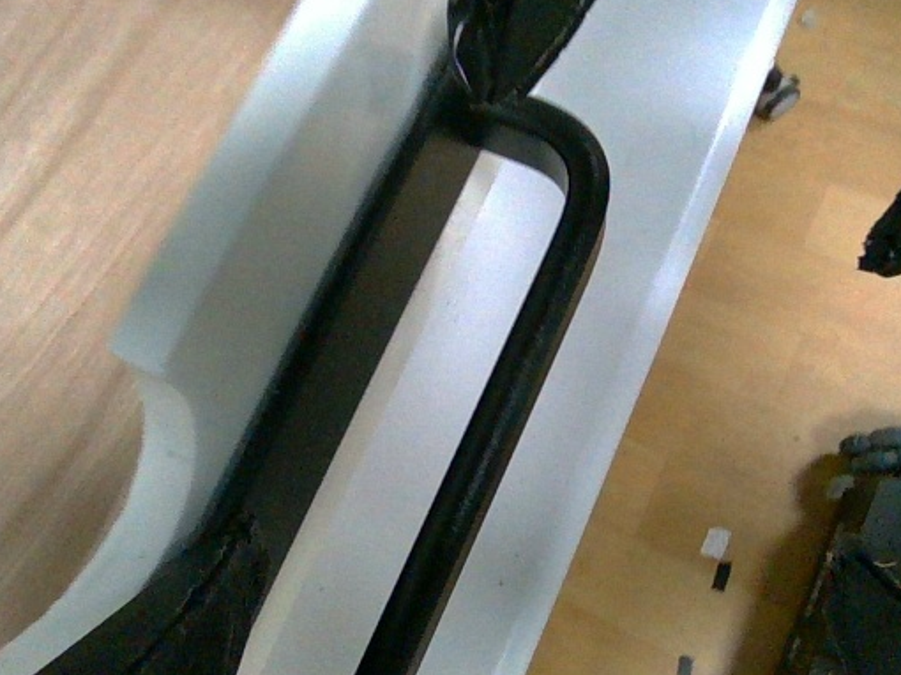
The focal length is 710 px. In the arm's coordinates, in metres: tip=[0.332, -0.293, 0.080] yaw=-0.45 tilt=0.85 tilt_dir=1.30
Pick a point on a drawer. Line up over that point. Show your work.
Drawer: at (682, 140)
Spot straight below the gripper: (575, 572)
Offset right in the picture ≈ 0.049 m
Offset up in the picture ≈ 0.172 m
Picture right, in the arm's axes = (cos(yaw), sin(yaw)) = (cos(-0.45), sin(-0.45)) = (0.900, -0.435)
Picture up, in the arm's axes = (-sin(yaw), cos(yaw)) = (0.435, 0.900)
Move = offset right · picture right + offset up · picture up = 0.049 · (0.900, -0.435) + 0.172 · (0.435, 0.900) = (0.119, 0.133) m
New position = tip + move = (0.332, -0.293) + (0.119, 0.133) = (0.451, -0.160) m
Distance to move = √(0.119² + 0.133²) = 0.178 m
Lined up already (within 0.02 m)? 0.178 ≥ 0.02, so no
